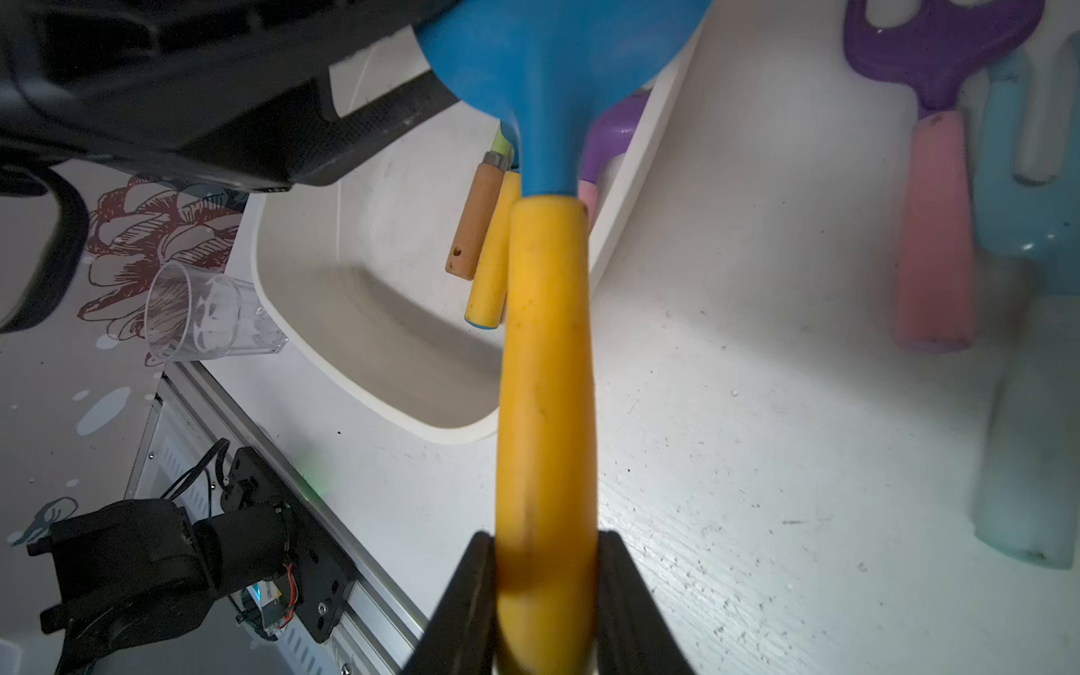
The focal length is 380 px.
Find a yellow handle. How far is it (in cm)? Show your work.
Location: (545, 476)
Endpoints: (498, 435), (594, 435)
Span in pixels = 594 - 498 = 96 px
True span ~ 2.0 cm
Depth = focal length * true span / span in pixels = 380 * 2.0 / 96 = 7.9 cm
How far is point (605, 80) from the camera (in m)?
0.083
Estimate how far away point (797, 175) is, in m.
0.210
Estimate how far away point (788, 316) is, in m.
0.208
